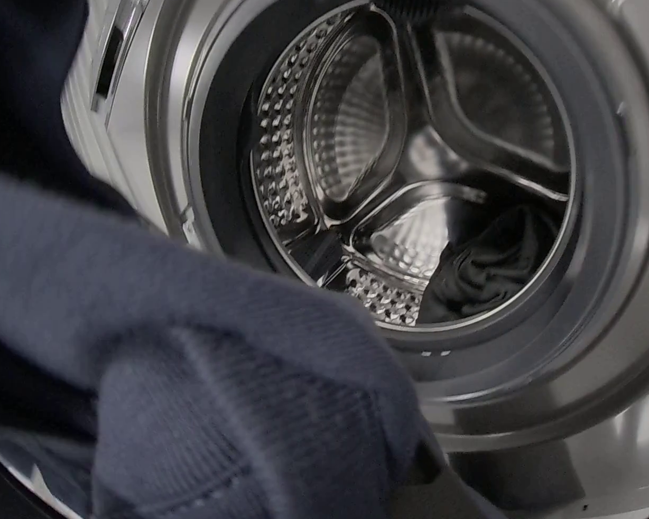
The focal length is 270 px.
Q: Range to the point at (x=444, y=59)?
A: 12.5 inches
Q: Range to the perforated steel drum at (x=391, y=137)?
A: 15.9 inches
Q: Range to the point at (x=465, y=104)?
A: 13.0 inches
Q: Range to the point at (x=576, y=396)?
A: 5.3 inches
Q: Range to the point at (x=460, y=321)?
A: 9.9 inches
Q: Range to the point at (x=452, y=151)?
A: 14.3 inches
